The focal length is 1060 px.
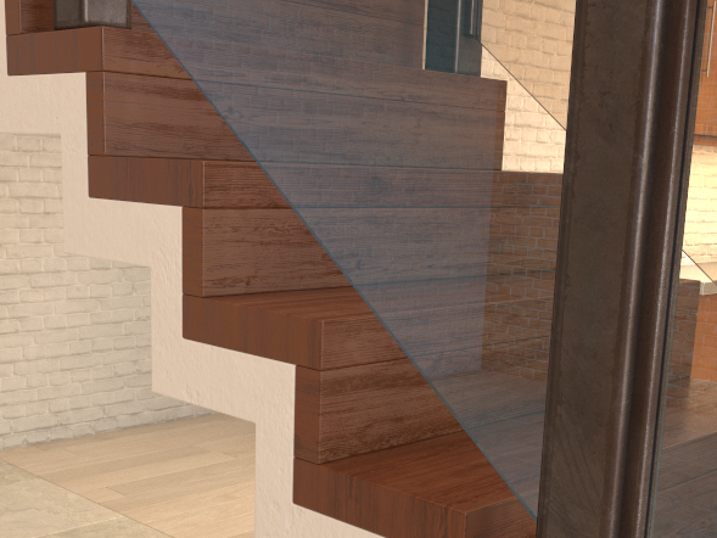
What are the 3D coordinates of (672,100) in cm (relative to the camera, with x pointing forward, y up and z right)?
(103, 16, 30)

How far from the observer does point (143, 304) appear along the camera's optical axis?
19.3 ft

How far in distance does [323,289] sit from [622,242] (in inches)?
28.1

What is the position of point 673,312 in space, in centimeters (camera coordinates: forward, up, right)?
(105, -4, 31)

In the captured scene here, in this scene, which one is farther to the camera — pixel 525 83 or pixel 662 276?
pixel 525 83

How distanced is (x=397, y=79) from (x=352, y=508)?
0.53 meters

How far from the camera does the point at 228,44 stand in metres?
1.53

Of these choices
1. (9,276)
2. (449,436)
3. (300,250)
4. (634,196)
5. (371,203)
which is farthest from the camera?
(9,276)

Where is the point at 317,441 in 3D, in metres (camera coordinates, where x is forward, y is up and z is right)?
(1.36, -0.22, -0.05)

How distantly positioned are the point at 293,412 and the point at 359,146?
1.16ft

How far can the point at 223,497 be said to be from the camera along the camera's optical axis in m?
4.71

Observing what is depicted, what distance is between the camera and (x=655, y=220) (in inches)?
41.0

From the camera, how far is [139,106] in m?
1.72

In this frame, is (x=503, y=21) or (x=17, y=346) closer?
(x=503, y=21)

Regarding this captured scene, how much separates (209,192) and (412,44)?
1.28ft

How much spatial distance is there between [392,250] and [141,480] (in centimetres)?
390

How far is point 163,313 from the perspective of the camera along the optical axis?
1.59 metres

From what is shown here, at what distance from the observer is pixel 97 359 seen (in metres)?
5.72

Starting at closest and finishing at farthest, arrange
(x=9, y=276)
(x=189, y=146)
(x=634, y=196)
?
(x=634, y=196) → (x=189, y=146) → (x=9, y=276)

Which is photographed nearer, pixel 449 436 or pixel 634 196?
pixel 634 196

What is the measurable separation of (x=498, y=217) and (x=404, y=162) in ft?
0.52

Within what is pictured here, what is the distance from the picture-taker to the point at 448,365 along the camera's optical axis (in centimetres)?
126

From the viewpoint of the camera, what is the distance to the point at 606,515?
3.49ft
